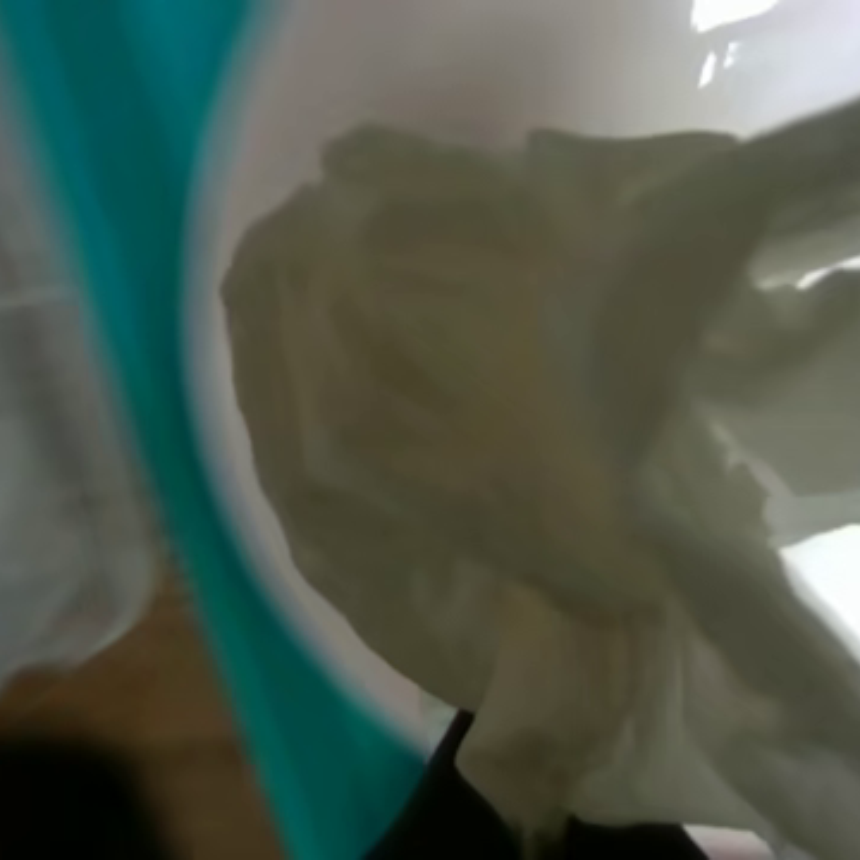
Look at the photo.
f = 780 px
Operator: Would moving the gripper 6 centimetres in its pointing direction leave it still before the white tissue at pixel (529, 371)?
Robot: Nope
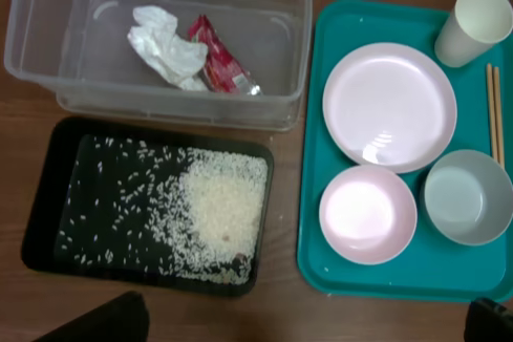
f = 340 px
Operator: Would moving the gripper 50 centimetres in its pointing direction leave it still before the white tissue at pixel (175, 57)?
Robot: Nope
